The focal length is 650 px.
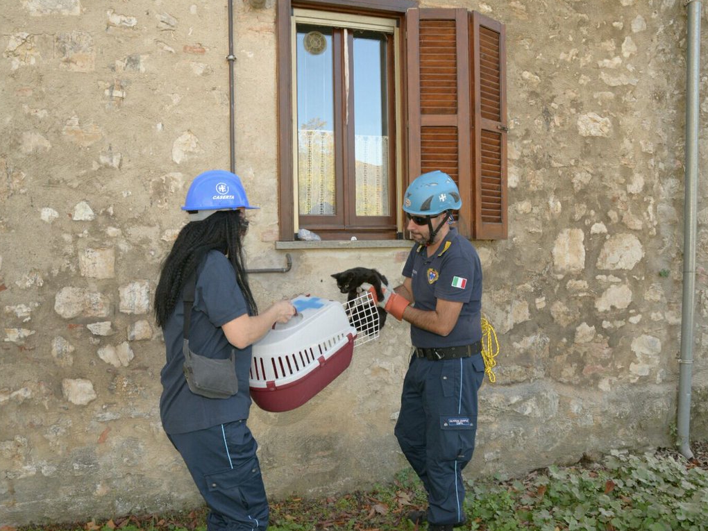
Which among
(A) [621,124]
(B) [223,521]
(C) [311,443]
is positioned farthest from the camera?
(A) [621,124]

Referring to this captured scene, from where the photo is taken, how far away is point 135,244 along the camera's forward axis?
3961 mm

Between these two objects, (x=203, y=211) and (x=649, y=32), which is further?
(x=649, y=32)

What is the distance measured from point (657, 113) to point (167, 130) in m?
3.87

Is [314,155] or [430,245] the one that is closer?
[430,245]

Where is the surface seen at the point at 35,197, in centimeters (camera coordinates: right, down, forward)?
(-187, -40, 380)

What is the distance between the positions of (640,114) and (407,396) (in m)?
3.24

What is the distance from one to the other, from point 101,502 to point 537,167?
3791 millimetres

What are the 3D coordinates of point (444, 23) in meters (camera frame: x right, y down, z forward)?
(0.63, -1.69, 4.53)

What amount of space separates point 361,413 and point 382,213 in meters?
1.42

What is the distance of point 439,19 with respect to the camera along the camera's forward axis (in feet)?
14.8

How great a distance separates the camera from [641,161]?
17.3ft

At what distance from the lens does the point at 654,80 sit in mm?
5271

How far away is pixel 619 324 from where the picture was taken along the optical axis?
5214 mm

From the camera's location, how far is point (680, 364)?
17.4ft

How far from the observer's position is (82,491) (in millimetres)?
3862

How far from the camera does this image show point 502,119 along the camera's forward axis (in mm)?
4735

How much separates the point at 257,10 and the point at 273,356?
2493 millimetres

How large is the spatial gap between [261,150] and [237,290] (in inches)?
73.8

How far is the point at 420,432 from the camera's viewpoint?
360 centimetres

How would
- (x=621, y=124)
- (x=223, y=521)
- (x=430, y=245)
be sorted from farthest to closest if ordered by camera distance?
1. (x=621, y=124)
2. (x=430, y=245)
3. (x=223, y=521)

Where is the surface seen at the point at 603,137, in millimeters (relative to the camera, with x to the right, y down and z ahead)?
(1976, -1012, 5132)

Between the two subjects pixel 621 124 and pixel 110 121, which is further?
pixel 621 124
